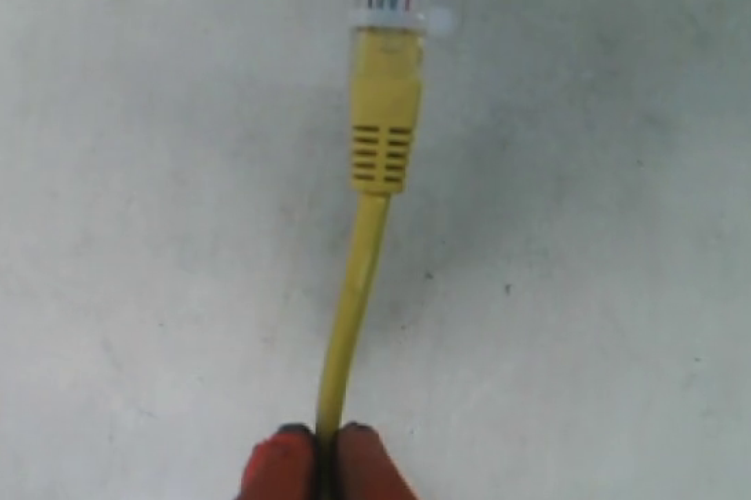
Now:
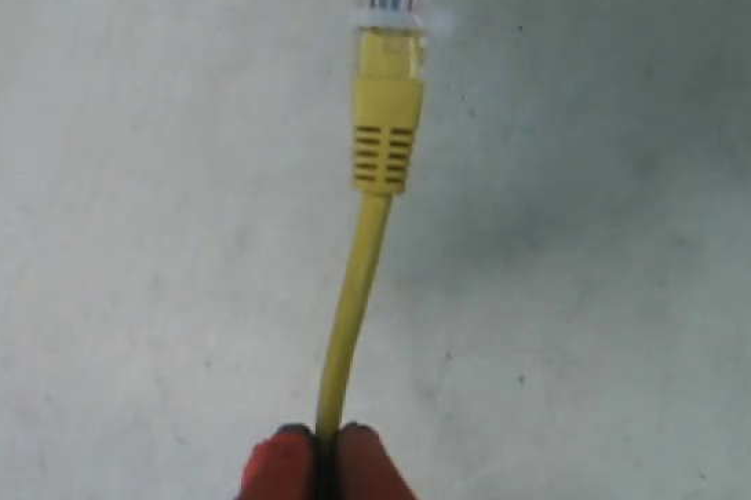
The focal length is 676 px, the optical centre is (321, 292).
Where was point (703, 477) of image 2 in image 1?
[699, 360]
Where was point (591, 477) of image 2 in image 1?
[590, 379]
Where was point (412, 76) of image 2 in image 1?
moved
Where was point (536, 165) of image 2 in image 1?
[496, 58]
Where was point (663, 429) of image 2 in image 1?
[655, 318]
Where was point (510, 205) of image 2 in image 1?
[474, 104]
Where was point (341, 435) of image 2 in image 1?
on the gripper
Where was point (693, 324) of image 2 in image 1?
[673, 206]
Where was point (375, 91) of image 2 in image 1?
moved
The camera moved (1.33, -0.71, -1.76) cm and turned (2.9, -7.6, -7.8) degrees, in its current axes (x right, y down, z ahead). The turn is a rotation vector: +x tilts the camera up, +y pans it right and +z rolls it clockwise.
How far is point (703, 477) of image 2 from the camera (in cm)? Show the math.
In image 1: (699, 360)
Lens distortion: small
Without the rotation = (699, 360) rotated by (-2.9, 7.6, 7.8) degrees = (814, 465)
Shift in x = 814 - 703 = 111 px
Pixels from centre = 814 - 321 = 493 px
Depth = (focal length * move right - pixels from centre * move ahead) / shift = (676 * 1.33 - 493 * (-1.76)) / 111 = (899.08 - (-867.68)) / 111 = 1766.76 / 111 = 15.9 cm
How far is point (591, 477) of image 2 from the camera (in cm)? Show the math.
In image 1: (590, 379)
Lens distortion: small
Without the rotation = (590, 379) rotated by (-2.9, 7.6, 7.8) degrees = (685, 466)
Shift in x = 685 - 591 = 94 px
Pixels from centre = 685 - 321 = 364 px
Depth = (focal length * move right - pixels from centre * move ahead) / shift = (676 * 1.33 - 364 * (-1.76)) / 94 = (899.08 - (-640.64)) / 94 = 1539.72 / 94 = 16.4 cm
